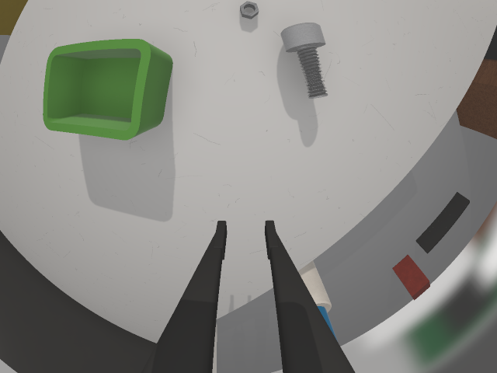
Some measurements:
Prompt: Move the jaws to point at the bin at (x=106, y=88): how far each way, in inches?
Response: Jog 5.8 inches to the left and 3.7 inches up.

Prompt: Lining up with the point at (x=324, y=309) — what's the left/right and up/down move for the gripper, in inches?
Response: Roughly 6.0 inches to the right and 11.2 inches down.

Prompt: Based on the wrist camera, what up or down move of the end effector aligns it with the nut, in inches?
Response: Roughly 6.5 inches up.

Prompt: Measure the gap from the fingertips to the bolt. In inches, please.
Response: It measures 6.0 inches.

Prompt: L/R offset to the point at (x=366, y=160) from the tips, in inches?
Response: 5.9 inches to the right, approximately.

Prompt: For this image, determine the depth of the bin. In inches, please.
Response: 6.2 inches from the camera.

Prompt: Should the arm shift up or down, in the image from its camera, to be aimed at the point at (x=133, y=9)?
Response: Up, in the camera frame.

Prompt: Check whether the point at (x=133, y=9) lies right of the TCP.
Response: no

